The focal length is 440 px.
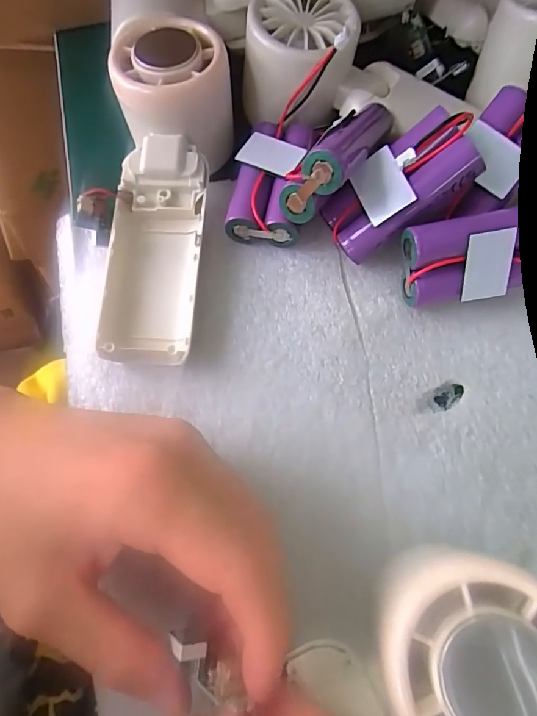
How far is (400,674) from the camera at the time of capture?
0.394ft

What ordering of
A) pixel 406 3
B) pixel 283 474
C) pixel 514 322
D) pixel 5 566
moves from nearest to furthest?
pixel 5 566 < pixel 283 474 < pixel 514 322 < pixel 406 3

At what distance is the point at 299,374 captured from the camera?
200 mm

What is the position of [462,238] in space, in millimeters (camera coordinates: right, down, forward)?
(82, -50, 186)

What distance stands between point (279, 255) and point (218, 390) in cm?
7.4

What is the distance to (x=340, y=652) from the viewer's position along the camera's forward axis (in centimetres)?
14.3

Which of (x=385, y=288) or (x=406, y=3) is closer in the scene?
(x=385, y=288)

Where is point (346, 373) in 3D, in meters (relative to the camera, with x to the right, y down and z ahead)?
(0.035, 0.007, 0.198)

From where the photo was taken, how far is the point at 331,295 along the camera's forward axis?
21.0 cm

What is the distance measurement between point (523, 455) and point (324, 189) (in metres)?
0.139

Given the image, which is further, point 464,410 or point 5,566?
point 464,410

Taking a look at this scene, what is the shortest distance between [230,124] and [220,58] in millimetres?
40

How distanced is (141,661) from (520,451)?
0.532 feet

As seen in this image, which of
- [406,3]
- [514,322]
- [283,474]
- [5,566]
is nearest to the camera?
[5,566]

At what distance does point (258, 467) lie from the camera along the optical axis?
18.6 centimetres

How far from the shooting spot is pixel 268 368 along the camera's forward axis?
20.2 cm

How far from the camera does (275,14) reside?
206 mm

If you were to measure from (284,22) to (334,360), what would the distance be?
15.8cm

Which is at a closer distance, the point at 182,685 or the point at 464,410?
the point at 182,685

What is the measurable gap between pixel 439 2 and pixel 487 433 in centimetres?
24.7

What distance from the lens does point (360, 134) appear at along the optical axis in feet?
0.636

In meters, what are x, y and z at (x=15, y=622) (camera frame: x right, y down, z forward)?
(-0.074, 0.078, 0.130)

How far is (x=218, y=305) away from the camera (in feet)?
0.701
